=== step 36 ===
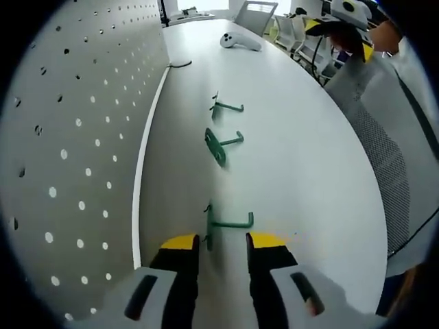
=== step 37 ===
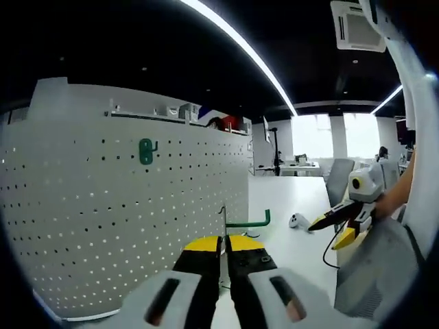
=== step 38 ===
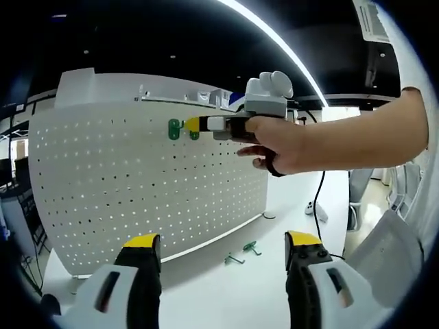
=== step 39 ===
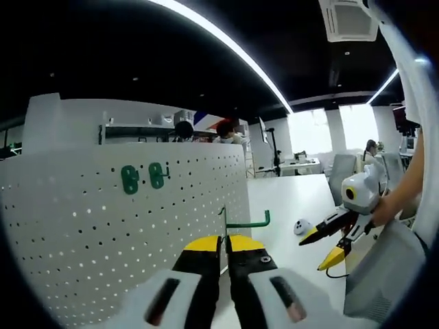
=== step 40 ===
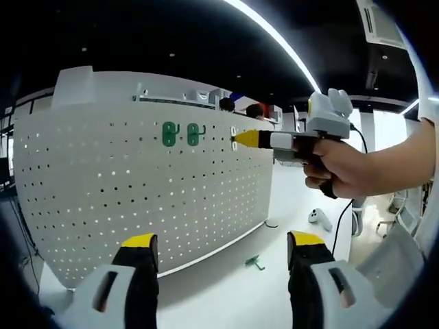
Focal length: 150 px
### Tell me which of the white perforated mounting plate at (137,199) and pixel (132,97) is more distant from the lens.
pixel (132,97)

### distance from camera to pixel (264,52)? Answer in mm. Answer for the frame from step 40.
2063

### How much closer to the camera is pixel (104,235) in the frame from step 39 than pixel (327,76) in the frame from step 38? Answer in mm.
2330

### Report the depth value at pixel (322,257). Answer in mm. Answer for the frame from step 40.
60

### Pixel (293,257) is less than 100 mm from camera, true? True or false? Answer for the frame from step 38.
True

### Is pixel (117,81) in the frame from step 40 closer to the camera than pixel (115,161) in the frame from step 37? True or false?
False

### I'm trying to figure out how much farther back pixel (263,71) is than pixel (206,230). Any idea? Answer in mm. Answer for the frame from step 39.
1874

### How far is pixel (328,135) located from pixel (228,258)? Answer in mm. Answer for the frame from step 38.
348

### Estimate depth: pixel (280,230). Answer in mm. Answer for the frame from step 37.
513

